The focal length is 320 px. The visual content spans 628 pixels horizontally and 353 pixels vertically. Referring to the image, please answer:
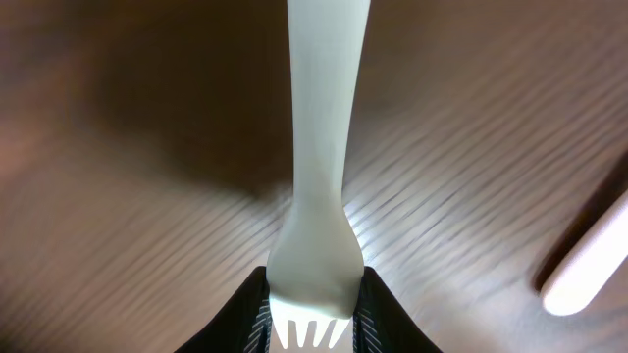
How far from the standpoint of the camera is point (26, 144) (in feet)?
0.311

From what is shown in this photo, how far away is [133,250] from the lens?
113 mm

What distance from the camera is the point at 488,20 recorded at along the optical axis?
9.2 centimetres

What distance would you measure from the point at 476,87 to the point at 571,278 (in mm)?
101

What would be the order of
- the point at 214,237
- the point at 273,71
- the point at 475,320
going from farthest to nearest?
the point at 475,320 → the point at 214,237 → the point at 273,71

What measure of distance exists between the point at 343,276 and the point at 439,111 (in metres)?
0.060

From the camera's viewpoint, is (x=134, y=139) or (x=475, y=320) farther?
(x=475, y=320)

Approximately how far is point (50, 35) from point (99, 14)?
0.048 feet

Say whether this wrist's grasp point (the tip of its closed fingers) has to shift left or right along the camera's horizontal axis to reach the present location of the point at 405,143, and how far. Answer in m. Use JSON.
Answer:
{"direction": "right", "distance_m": 0.032}

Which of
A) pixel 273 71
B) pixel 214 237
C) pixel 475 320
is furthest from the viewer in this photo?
pixel 475 320

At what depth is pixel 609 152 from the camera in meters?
0.114

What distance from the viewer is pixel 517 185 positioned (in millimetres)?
116

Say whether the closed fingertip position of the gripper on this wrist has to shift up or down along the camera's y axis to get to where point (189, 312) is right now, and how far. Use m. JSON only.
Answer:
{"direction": "down", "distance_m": 0.020}

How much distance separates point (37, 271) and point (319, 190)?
4.26 inches

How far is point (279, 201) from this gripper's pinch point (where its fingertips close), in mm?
32

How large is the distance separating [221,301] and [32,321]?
72 mm

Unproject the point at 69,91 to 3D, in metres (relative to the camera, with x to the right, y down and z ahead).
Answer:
(-0.069, -0.024, 0.090)

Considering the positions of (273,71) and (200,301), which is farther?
(200,301)

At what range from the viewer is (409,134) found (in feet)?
0.343

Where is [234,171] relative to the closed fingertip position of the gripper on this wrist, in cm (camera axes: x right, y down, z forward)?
(-2.5, -3.6, 0.9)

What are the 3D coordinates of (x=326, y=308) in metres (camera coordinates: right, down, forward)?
(0.004, 0.038, 0.089)

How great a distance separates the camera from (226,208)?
0.110 metres

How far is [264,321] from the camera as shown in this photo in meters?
0.089

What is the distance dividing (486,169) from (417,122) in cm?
3.3

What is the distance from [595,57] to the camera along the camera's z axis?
0.326 feet

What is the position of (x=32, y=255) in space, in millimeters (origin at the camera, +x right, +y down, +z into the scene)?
(-97, 28, 110)
